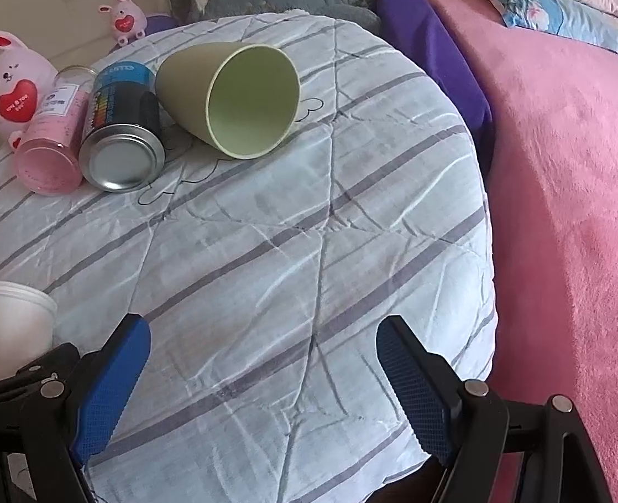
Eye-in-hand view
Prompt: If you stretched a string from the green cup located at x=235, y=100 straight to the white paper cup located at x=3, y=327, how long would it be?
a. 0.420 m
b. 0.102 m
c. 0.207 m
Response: c

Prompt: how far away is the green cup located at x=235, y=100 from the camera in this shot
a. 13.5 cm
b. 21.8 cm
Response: b

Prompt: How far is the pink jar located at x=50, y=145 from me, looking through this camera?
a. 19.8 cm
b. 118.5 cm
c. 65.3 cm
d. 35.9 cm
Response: a

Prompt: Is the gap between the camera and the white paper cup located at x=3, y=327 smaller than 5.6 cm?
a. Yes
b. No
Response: b

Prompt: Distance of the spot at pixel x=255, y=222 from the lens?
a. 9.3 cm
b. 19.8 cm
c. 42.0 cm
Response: b

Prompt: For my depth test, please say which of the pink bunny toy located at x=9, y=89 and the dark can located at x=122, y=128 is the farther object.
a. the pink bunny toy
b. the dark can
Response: a

